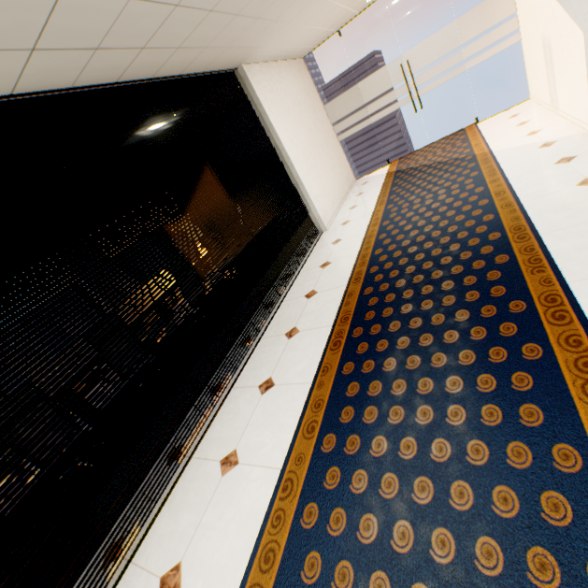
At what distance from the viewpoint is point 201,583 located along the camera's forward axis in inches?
69.7

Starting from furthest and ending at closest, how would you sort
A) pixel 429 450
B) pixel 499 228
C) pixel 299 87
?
pixel 299 87
pixel 499 228
pixel 429 450

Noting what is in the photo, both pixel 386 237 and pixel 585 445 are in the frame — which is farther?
pixel 386 237

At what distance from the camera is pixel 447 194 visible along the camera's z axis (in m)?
4.35

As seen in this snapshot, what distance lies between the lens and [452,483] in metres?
1.53

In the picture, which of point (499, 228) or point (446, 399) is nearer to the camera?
point (446, 399)

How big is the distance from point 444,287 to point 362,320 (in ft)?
2.66

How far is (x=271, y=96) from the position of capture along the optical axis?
5.23m

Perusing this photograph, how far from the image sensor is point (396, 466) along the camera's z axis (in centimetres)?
173

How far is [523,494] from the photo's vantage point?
1360mm

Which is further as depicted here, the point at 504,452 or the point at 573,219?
the point at 573,219

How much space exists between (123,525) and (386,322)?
8.69 ft

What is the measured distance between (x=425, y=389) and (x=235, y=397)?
186cm

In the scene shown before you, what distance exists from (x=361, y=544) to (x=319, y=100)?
321 inches

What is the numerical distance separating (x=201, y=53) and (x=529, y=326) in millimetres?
4218

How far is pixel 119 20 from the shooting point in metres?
2.11

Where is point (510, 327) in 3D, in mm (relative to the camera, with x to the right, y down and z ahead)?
(1505, 233, 2078)

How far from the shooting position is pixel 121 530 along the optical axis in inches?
86.9

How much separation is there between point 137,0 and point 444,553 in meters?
3.68

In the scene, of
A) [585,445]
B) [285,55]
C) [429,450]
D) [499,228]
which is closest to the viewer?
[585,445]

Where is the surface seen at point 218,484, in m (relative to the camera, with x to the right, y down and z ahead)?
(-0.58, 1.46, 2.29)

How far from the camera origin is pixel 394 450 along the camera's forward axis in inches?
71.4

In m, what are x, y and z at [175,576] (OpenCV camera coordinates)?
(-0.75, 1.78, 1.89)
